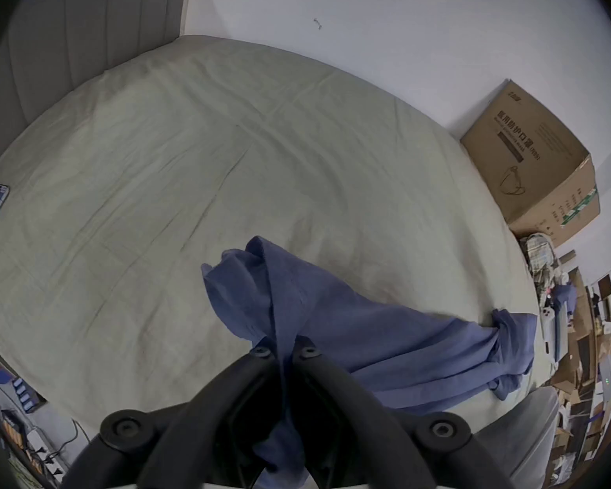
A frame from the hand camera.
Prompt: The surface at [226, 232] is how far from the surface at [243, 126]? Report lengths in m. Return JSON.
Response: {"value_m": 0.210}

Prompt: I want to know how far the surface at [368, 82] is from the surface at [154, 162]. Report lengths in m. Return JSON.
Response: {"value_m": 0.952}

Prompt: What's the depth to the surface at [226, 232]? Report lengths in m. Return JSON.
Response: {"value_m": 0.230}

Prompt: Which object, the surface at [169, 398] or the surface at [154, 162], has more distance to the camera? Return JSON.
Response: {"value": "surface at [154, 162]"}

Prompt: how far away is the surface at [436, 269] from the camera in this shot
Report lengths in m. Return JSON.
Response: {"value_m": 0.328}

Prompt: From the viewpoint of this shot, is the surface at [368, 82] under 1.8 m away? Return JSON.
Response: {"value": true}

